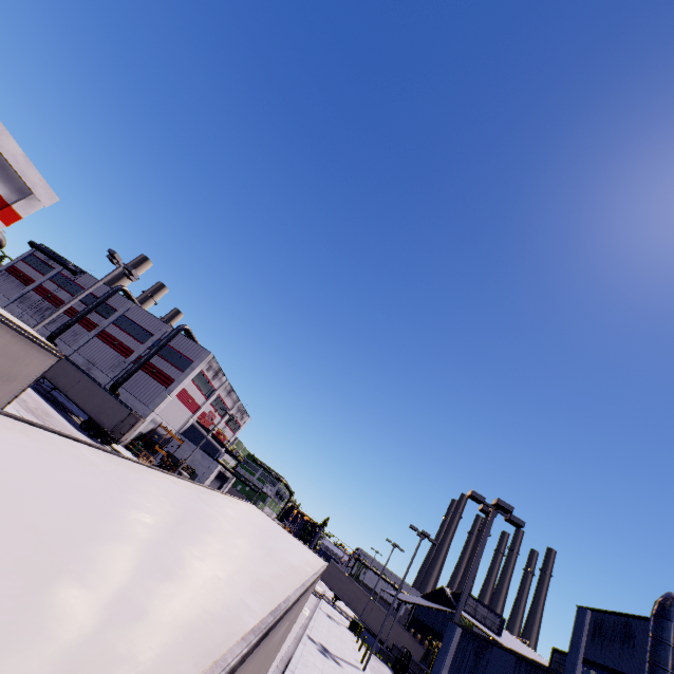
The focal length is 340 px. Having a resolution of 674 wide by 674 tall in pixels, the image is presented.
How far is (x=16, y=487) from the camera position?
76.0 inches

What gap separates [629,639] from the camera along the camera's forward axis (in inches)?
609

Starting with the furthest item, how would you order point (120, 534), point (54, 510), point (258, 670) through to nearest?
point (258, 670) > point (120, 534) > point (54, 510)

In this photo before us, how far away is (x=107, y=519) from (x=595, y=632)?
2551 centimetres

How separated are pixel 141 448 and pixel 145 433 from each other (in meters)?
3.13

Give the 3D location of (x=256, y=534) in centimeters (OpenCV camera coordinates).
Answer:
(-139, 342, 585)

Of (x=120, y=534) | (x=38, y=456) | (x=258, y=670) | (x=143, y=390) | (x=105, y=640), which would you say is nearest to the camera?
(x=105, y=640)

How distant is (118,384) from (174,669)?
1911 inches

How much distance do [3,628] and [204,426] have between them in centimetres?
5430

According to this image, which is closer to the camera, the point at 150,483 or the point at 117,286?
the point at 150,483

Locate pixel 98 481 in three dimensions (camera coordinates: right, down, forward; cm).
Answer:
(-207, 126, 294)

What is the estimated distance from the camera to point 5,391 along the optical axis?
11.6 metres

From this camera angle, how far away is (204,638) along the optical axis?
1.83 meters

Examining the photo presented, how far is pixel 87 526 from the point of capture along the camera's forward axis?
2.08 meters

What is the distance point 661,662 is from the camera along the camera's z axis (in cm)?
1245

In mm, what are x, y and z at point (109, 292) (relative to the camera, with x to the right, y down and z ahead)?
(-33772, -6577, 50309)

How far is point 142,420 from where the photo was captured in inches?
1382

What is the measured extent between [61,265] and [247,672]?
68.7m

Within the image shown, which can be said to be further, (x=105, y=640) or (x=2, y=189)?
(x=2, y=189)

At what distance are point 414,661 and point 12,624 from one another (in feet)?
158

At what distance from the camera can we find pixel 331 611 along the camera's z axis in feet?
129

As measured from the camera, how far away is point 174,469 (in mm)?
43152

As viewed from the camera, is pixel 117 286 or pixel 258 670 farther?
pixel 117 286
